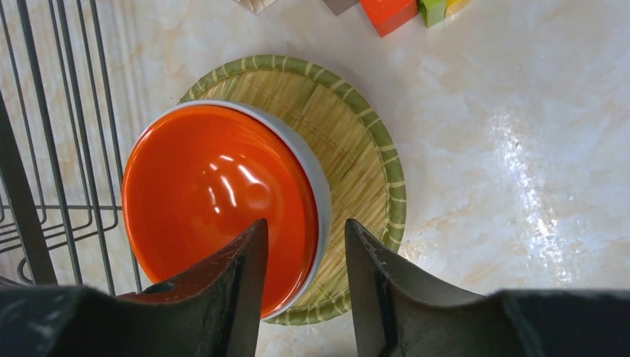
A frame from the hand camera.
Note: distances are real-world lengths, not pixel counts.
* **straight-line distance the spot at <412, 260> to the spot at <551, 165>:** 3.8 inches
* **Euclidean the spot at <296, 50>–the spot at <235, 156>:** 3.4 inches
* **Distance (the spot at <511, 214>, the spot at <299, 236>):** 4.9 inches
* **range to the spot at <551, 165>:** 6.8 inches
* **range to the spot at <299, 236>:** 6.1 inches
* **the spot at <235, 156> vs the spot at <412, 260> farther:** the spot at <412, 260>
